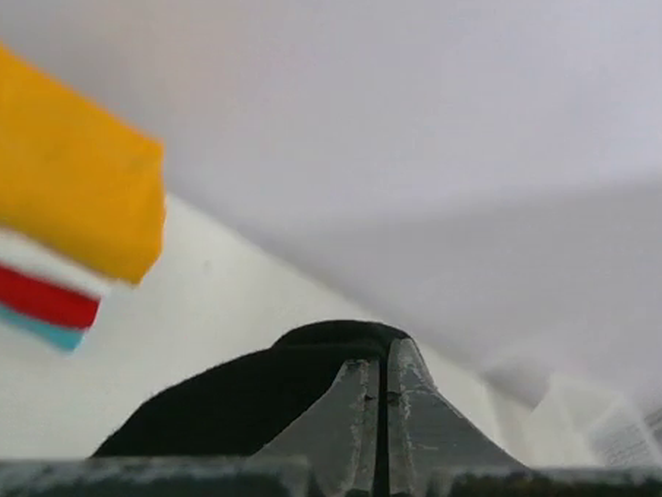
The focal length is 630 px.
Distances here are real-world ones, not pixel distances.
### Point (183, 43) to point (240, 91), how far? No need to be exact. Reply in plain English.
My estimate is 8 cm.

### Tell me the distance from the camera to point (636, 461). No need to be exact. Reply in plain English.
Its depth is about 101 cm.

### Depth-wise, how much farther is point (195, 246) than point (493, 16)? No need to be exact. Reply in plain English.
My estimate is 12 cm.

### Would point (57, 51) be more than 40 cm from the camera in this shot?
Yes.

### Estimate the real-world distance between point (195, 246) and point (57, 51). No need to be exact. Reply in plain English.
My estimate is 26 cm.

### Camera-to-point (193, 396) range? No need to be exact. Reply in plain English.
Approximately 21 cm.

